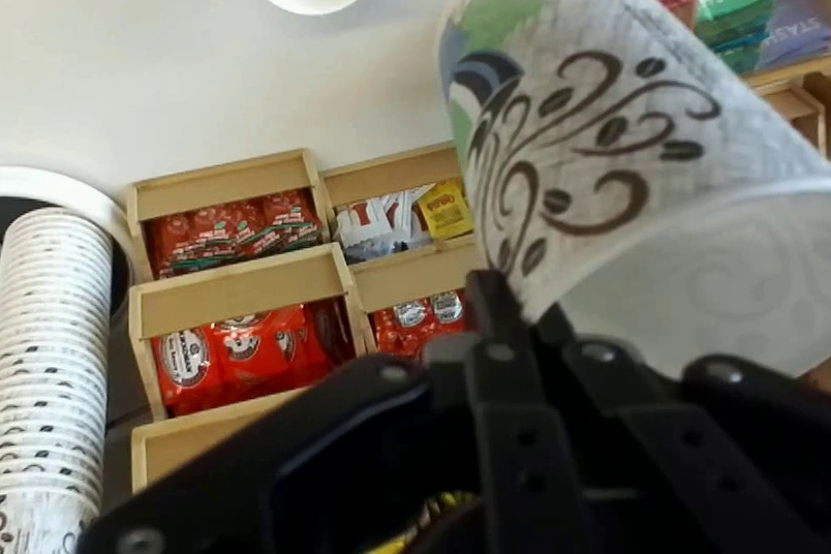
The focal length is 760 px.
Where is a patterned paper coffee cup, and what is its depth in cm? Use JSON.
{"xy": [577, 91], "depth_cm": 15.4}
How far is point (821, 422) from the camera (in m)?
0.11
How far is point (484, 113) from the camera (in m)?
0.17
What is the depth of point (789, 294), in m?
0.17
